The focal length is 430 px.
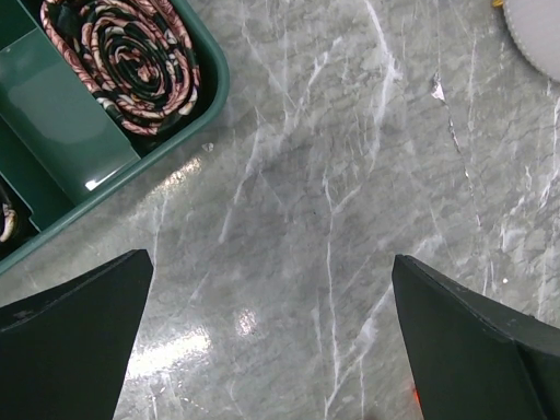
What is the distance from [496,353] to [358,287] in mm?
248

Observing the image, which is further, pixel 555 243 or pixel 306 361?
pixel 555 243

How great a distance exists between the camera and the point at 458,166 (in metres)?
0.33

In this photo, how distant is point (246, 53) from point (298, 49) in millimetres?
37

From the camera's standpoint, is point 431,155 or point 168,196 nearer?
point 168,196

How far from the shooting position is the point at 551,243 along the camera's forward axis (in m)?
0.35

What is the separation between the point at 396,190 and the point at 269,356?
0.15 meters

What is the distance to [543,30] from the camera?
28.5cm

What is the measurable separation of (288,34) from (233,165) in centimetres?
10.0

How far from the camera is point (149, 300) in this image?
0.972ft

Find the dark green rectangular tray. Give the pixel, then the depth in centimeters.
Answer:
[37,100], 27.4 centimeters

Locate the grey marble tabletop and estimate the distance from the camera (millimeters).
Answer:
(322, 165), 310 millimeters

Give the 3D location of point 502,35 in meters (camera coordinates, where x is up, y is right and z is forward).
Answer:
(0.136, 0.173, 0.327)

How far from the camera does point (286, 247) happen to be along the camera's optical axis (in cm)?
31.0

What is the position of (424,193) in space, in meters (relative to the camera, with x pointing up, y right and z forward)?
(0.013, 0.111, 0.325)

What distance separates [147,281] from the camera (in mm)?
150

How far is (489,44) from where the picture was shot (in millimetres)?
326

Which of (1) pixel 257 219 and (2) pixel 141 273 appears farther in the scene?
(1) pixel 257 219

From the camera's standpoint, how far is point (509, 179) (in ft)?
1.10
